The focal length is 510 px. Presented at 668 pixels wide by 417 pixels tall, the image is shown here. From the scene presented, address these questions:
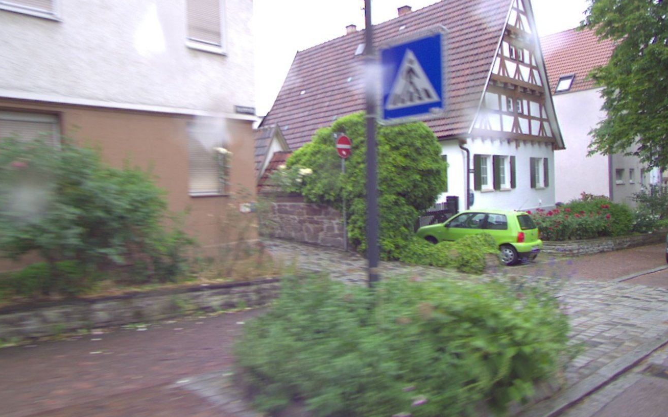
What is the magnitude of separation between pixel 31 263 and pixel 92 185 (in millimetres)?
1720

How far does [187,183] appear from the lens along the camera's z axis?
8.97 m

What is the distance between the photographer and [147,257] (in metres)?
7.36

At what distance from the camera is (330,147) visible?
571 inches

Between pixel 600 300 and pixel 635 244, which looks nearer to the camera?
pixel 600 300

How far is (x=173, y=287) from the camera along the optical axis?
6.77 meters

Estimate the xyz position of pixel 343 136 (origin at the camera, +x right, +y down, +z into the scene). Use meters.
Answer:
(0.25, -1.91, 14.04)

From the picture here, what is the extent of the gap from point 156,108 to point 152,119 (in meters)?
0.19

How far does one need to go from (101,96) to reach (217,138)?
2.52 metres

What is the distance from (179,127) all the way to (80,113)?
178 centimetres

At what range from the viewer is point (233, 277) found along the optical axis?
7.62m

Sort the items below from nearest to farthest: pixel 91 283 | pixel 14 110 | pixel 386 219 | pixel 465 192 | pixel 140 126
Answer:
1. pixel 91 283
2. pixel 14 110
3. pixel 140 126
4. pixel 386 219
5. pixel 465 192

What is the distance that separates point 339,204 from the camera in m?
14.4

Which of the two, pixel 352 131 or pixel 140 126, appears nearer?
pixel 140 126

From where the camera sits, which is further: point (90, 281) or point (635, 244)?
point (635, 244)

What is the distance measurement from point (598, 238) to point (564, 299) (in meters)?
10.7

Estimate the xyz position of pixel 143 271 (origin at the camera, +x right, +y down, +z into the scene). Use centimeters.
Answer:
(-315, 100, 811)

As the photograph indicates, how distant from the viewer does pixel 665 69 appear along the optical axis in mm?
19734

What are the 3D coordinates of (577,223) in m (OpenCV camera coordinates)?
(8.64, 0.52, 19.24)

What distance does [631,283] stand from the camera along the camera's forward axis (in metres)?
11.2

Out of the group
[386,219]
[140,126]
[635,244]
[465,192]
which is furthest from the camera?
[635,244]

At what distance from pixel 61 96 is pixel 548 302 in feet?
27.1

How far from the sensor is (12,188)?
5.13 metres
